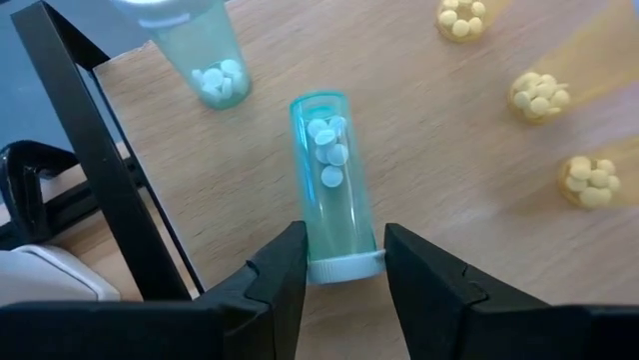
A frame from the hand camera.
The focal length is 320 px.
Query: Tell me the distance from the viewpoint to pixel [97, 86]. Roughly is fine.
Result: 13 cm
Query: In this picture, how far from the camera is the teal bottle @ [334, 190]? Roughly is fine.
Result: 11 cm
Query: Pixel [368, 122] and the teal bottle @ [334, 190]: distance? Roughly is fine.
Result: 4 cm
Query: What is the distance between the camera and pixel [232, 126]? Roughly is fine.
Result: 13 cm
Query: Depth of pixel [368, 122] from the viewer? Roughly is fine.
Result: 13 cm
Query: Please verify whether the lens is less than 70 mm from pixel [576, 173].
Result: no
